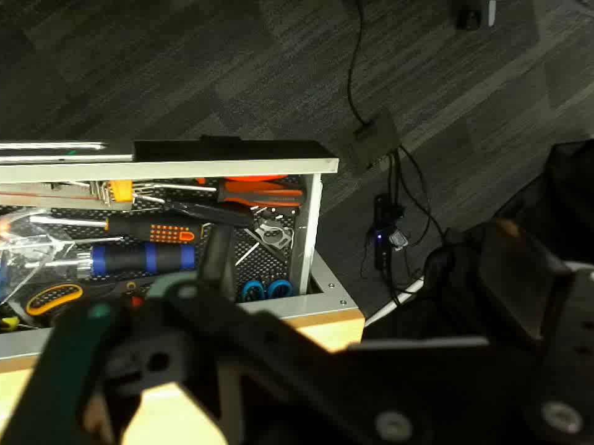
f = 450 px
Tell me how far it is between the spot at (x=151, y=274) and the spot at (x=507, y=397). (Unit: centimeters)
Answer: About 54.0 centimeters.
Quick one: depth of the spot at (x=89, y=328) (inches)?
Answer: Its depth is about 3.8 inches.
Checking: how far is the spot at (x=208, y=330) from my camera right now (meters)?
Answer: About 0.099 meters from the camera.
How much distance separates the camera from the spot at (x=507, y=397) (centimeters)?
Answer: 7.6 centimeters.
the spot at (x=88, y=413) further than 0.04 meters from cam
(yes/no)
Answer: yes
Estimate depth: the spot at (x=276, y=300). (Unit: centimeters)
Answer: Estimated at 59.1 centimeters.
